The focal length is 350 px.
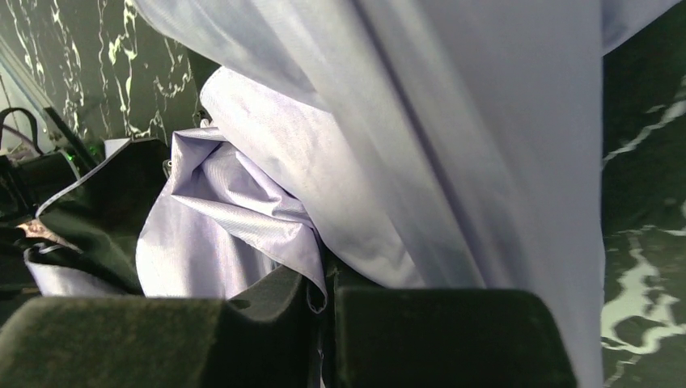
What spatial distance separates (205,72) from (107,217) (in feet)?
0.336

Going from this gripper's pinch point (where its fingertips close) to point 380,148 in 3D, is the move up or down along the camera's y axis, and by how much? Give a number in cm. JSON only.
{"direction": "up", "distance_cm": 3.3}

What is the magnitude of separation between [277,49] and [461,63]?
0.060 meters

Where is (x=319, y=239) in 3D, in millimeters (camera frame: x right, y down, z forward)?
(-9, 15, 128)

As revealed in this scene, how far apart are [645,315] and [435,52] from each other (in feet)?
0.356

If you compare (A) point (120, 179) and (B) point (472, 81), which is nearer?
(B) point (472, 81)

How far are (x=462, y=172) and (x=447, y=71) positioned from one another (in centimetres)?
3.1

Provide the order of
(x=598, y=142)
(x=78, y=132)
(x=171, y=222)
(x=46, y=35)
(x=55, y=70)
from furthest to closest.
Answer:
(x=78, y=132), (x=55, y=70), (x=46, y=35), (x=171, y=222), (x=598, y=142)

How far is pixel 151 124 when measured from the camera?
0.959ft

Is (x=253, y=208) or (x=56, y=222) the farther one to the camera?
(x=56, y=222)

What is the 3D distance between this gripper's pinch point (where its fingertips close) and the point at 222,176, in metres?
0.052

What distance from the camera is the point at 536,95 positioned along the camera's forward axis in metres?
0.105

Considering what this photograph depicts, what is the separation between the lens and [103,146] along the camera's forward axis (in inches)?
15.37

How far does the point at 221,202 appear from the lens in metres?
0.151

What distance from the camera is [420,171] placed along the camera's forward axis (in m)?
0.111

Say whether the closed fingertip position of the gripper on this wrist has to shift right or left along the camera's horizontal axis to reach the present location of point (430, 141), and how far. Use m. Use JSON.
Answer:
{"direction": "right", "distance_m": 0.035}

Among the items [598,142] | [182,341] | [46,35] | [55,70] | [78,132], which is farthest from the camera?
[78,132]

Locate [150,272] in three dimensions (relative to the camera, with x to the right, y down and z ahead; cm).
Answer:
(-9.0, 3.5, 16.2)

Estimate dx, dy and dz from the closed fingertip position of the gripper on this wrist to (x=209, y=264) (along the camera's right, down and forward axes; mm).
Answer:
(-52, 12, 8)

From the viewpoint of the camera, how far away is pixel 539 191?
4.46 inches

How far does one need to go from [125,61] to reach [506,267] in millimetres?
310

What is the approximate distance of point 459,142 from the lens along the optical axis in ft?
0.359

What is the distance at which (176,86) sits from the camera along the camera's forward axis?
0.243 metres

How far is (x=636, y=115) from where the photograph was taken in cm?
9.6

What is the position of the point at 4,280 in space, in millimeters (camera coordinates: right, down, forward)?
(-179, 43, 183)

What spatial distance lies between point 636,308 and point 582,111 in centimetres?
6.8

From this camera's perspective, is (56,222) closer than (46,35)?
Yes
